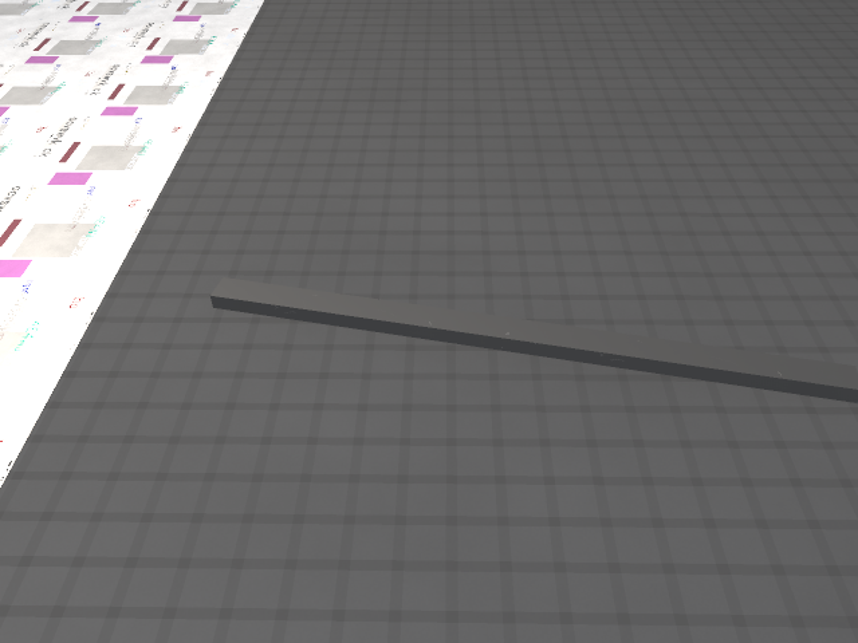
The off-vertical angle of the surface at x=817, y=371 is 90°.
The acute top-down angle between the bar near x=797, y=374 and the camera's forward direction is 76°.
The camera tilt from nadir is 49°.
